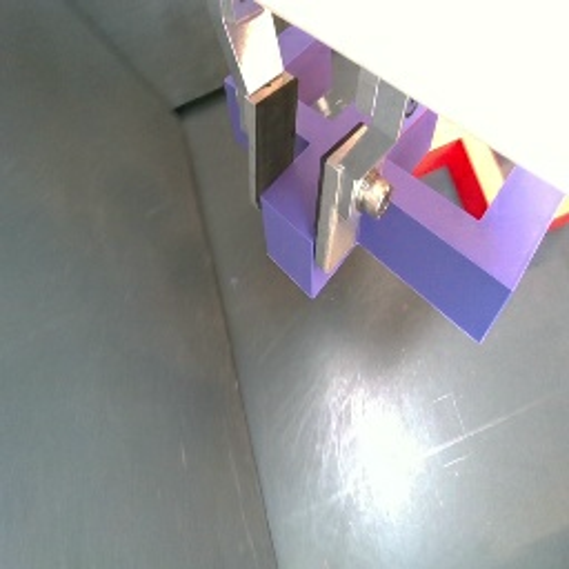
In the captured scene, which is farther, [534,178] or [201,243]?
[201,243]

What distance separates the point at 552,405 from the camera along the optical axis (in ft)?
0.773

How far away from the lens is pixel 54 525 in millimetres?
157

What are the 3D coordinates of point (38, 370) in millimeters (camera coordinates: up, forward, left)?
(-31, 172, 119)

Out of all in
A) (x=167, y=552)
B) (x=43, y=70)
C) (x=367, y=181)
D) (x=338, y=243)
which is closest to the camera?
(x=367, y=181)

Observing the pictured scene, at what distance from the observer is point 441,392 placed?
24.4cm

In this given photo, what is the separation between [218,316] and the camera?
0.842 feet

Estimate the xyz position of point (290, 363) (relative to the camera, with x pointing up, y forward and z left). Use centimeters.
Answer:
(-4.2, 25.7, -0.9)

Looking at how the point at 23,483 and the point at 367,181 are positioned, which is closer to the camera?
the point at 367,181

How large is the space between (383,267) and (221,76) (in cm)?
18.1

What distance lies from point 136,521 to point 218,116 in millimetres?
238

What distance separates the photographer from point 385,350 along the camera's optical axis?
253 mm

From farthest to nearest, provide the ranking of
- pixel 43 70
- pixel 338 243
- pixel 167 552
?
pixel 43 70, pixel 167 552, pixel 338 243

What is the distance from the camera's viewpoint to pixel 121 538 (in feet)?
0.565

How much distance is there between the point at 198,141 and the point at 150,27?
0.074 metres

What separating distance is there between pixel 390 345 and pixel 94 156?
228 mm

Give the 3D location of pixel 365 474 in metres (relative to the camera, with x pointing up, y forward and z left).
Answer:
(-0.097, 0.238, -0.060)

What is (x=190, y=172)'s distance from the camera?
0.294 meters

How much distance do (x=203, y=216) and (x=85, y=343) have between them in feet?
0.407

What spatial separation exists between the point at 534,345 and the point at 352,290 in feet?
0.428

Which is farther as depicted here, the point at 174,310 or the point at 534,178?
the point at 174,310

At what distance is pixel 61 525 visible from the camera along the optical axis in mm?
158

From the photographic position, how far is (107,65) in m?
0.264
